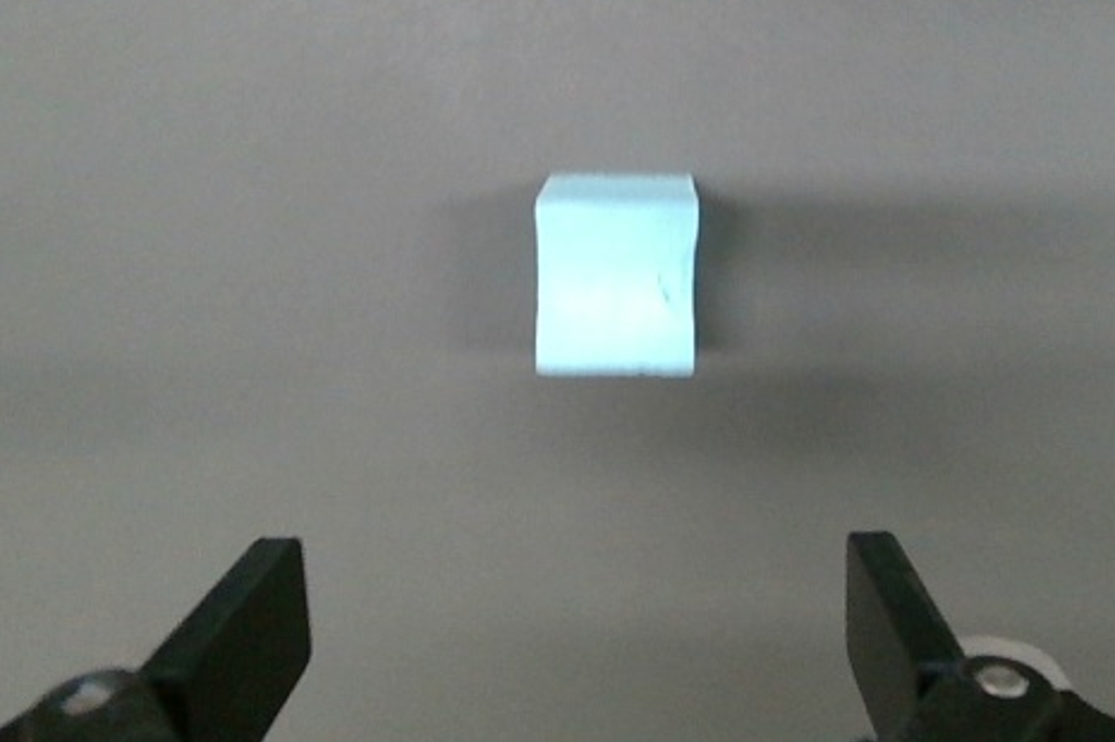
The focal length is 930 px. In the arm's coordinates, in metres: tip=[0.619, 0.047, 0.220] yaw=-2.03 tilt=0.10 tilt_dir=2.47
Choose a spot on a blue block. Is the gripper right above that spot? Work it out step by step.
Blue block: at (613, 233)
Going straight down, the gripper lands at: (620, 330)
Error right in the image ≈ -0.002 m
Error up in the image ≈ 0.035 m
Image right, in the arm's axes = (cos(yaw), sin(yaw)) = (cos(-2.03), sin(-2.03)) = (-0.443, -0.896)
Image up, in the arm's axes = (-sin(yaw), cos(yaw)) = (0.896, -0.443)
Move = error right * image right + error up * image up = -0.002 * (-0.443, -0.896) + 0.035 * (0.896, -0.443) = (0.032, -0.014) m
Goal = tip + move = (0.619, 0.047) + (0.032, -0.014) = (0.651, 0.033) m
Length of the move = sqrt(0.032^2 + (-0.014)^2) = 0.035 m
Lined up (within 0.02 m)? 0.035 >= 0.02, so no
